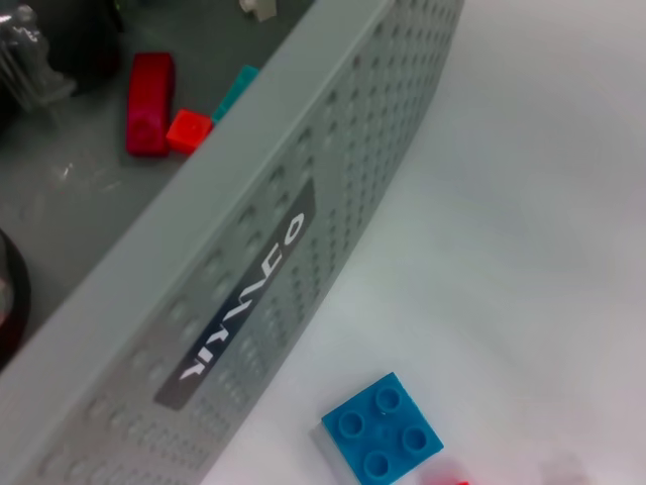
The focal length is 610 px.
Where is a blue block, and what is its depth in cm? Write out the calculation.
Location: (382, 434)
Edge pixels: (345, 457), (418, 409)
Apparent size = sqrt((418 - 345)^2 + (457 - 409)^2) = 87 px
Real size: about 3.0 cm
Distance = focal length * real size / apparent size = 610 * 3.0 / 87 = 21.0 cm
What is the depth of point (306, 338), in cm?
23.6
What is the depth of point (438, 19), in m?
0.18
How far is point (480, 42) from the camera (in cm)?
29.0
